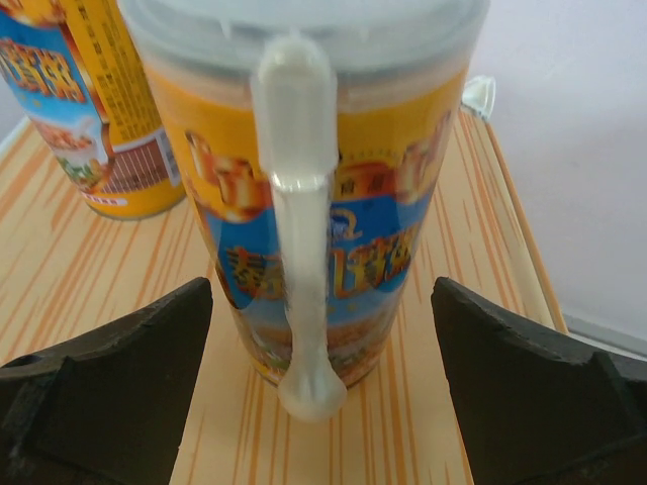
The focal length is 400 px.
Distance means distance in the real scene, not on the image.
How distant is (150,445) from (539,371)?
0.090 meters

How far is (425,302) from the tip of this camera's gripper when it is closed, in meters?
0.058

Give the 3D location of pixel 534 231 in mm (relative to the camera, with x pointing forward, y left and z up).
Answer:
(469, -248, 12)

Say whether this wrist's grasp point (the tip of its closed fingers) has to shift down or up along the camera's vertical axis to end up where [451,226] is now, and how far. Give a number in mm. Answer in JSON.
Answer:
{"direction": "up", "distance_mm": 25}

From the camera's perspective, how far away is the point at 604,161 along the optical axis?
37.9cm

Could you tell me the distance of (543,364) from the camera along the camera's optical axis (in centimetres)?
7.6

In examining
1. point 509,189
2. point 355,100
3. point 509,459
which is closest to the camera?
point 355,100

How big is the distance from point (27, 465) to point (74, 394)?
0.011 metres

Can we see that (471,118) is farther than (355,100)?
Yes

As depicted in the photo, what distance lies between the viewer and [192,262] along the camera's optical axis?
0.191m

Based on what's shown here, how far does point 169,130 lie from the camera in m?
0.069

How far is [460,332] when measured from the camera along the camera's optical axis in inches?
4.73

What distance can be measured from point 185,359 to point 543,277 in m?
0.165

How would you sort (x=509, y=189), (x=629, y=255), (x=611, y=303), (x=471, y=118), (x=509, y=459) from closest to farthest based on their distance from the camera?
(x=509, y=459)
(x=509, y=189)
(x=471, y=118)
(x=629, y=255)
(x=611, y=303)

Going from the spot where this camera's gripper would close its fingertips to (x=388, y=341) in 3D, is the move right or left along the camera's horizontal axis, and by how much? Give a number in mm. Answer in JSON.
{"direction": "right", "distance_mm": 28}

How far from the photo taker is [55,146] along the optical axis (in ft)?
0.576

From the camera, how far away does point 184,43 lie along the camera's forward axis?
0.054 metres

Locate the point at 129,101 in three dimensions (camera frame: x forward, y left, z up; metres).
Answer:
(0.165, 0.083, 0.059)

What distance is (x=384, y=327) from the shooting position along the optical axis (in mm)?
129

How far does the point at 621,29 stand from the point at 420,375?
1.051 ft

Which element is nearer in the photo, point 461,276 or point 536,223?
point 461,276

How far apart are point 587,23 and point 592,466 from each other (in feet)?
1.165

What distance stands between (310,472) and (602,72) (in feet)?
1.229

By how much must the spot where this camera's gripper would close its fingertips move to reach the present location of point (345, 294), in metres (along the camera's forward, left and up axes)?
(-0.055, -0.006, 0.004)

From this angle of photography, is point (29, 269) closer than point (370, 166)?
No

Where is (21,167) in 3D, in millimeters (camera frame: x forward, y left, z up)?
(224, 175, 43)

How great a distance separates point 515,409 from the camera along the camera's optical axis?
8.6 cm
